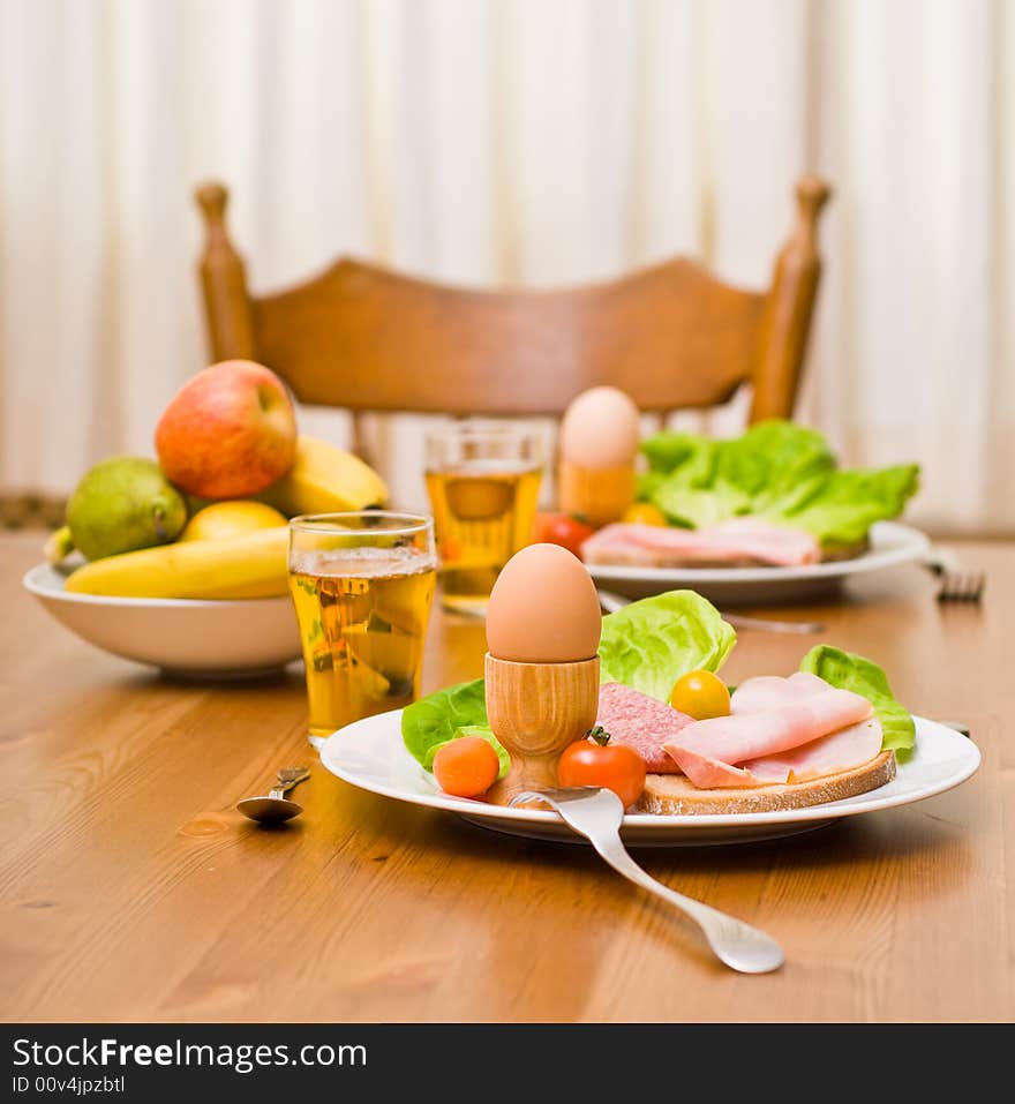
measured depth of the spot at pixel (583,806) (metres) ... 0.983
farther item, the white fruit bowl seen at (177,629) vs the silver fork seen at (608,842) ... white fruit bowl
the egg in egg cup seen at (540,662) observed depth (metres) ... 1.018
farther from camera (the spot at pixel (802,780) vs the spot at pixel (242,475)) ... spot at pixel (242,475)
